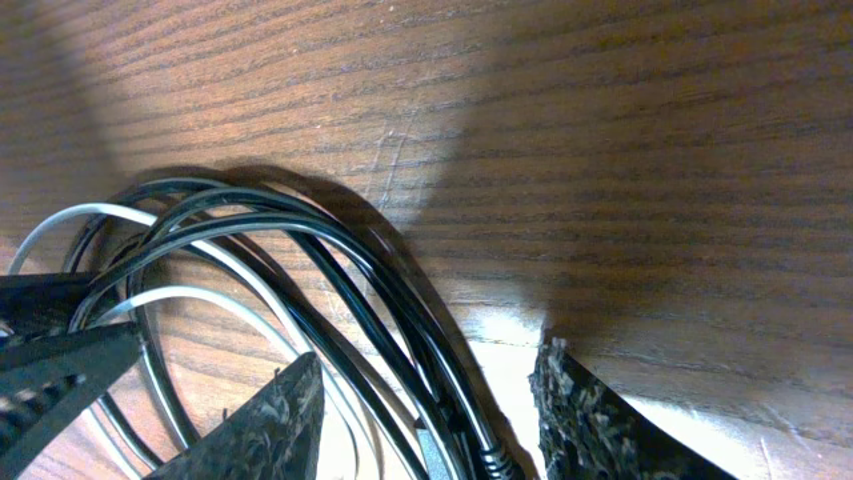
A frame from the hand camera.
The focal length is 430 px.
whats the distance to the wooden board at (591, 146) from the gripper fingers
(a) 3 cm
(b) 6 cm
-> b
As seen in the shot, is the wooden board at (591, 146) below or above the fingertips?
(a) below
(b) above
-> b
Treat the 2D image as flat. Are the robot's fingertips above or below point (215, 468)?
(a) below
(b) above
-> b
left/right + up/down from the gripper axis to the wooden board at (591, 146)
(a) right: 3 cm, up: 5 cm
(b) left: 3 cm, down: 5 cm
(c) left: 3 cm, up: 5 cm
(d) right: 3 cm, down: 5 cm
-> a
